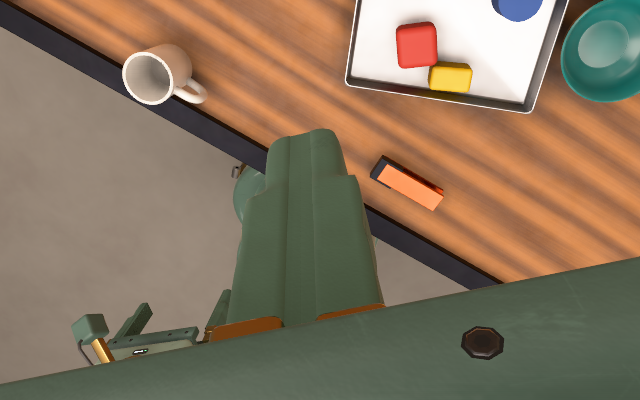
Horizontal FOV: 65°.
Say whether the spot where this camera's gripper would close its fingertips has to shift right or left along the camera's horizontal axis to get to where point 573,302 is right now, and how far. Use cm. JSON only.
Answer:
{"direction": "right", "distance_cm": 3.3}

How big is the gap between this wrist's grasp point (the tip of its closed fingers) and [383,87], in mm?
528

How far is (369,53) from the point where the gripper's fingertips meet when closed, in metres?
0.542

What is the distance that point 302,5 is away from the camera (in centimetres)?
64.7

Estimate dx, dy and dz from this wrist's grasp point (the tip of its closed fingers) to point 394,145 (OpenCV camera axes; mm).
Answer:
(108, -65, 562)

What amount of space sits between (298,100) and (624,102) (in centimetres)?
42.4

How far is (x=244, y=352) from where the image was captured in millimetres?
66

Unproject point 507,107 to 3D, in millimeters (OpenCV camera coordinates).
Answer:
(238, -117, 644)

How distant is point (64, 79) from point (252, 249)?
179.0 centimetres

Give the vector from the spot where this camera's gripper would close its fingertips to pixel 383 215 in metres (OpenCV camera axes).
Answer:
(0.098, 0.035, 0.605)

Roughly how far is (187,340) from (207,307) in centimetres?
150.4

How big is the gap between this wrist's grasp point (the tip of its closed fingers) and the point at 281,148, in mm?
15

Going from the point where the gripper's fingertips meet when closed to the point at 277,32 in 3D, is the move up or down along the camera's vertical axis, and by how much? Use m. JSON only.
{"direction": "up", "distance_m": 0.209}

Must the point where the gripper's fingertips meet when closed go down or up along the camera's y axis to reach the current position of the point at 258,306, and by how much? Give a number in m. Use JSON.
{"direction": "down", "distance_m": 0.030}

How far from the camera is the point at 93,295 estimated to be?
2044mm

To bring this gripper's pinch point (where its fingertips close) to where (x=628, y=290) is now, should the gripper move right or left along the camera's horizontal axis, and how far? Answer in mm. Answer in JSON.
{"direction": "right", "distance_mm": 39}

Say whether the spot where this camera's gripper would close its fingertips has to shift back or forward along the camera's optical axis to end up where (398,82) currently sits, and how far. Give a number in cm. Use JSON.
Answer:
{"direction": "forward", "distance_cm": 51.9}

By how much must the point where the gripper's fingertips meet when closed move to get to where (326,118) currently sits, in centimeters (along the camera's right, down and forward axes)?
(1.2, -10.3, 55.7)

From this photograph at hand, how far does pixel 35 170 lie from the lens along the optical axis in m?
1.815

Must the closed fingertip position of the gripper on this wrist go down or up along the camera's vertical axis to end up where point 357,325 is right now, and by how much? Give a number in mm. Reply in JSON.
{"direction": "down", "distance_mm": 28}
